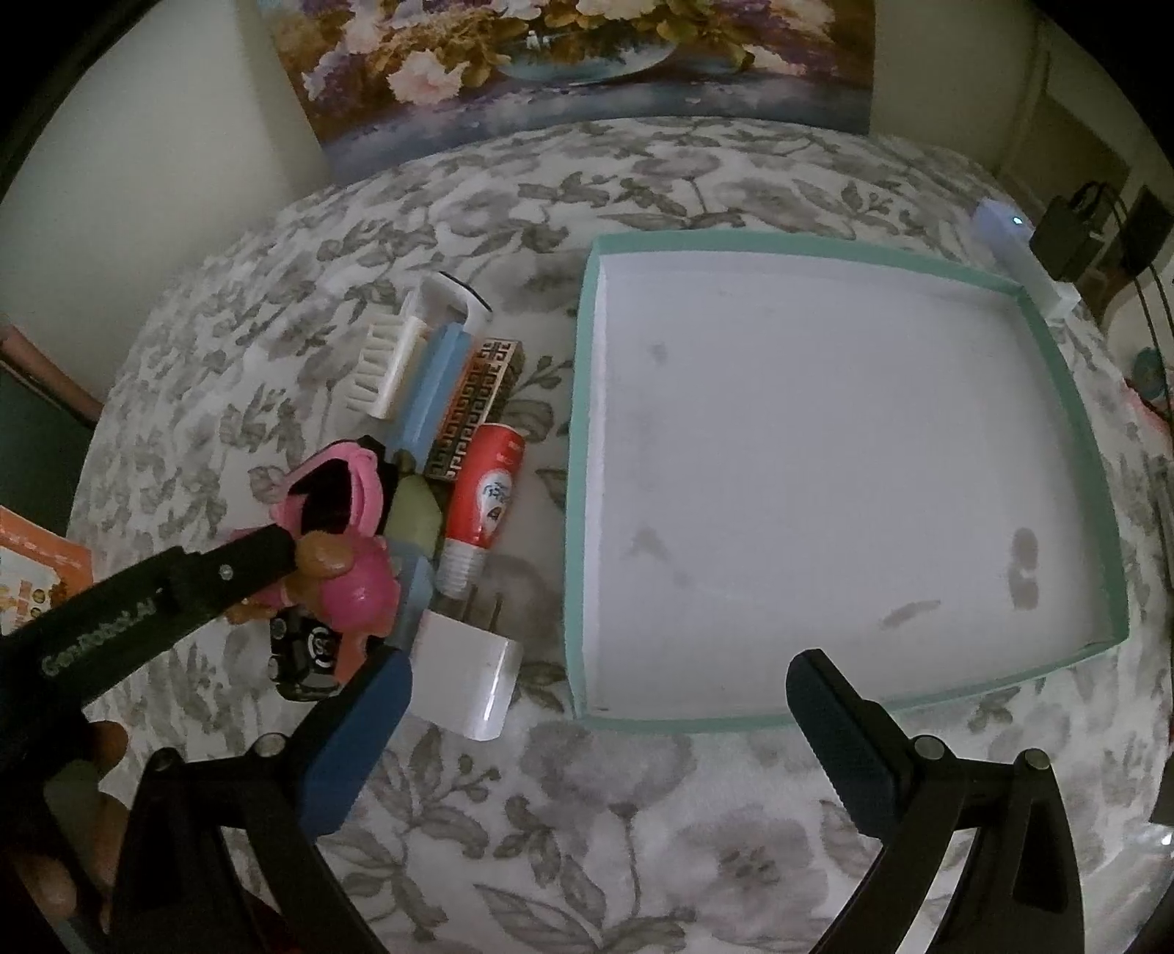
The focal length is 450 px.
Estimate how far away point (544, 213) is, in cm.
26.4
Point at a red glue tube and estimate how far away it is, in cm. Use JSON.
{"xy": [483, 492], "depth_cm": 18.0}
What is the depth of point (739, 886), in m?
0.13
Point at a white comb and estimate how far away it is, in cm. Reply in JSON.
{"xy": [397, 339], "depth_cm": 18.1}
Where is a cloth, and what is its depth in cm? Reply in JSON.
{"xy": [552, 836], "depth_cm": 15.2}
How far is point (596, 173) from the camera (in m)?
0.28
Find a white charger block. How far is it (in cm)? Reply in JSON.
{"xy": [467, 667], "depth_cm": 15.7}
